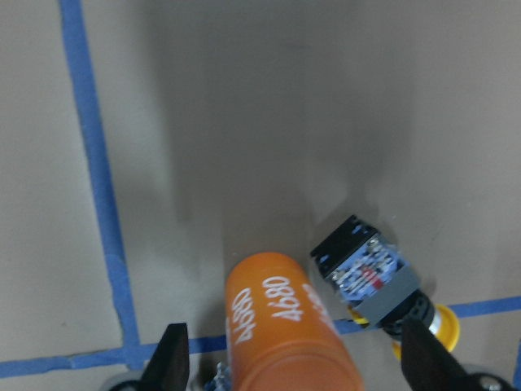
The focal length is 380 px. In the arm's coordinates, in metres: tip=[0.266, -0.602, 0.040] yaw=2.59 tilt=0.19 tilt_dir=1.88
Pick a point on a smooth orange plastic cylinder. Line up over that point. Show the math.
Smooth orange plastic cylinder: pixel (286, 346)
Where the gripper would land: (273, 281)
Offset right in the image ≈ -0.009 m, ignoring height (the point only appears right of the landing spot because of the viewpoint)
Offset up in the image ≈ 0.016 m, ignoring height (the point only appears below the landing spot because of the viewpoint)
Image right, in the arm's axes = (cos(yaw), sin(yaw)) = (cos(2.59), sin(2.59)) = (-0.852, 0.524)
Image up, in the arm's axes = (-sin(yaw), cos(yaw)) = (-0.524, -0.852)
Move = offset right · image right + offset up · image up = -0.009 · (-0.852, 0.524) + 0.016 · (-0.524, -0.852) = (-0.001, -0.018) m
Goal = tip + move = (0.266, -0.602) + (-0.001, -0.018) = (0.265, -0.620) m
Distance to move = √((-0.001)² + (-0.018)²) = 0.018 m
Lined up already (within 0.02 m)? 0.018 < 0.02, so yes
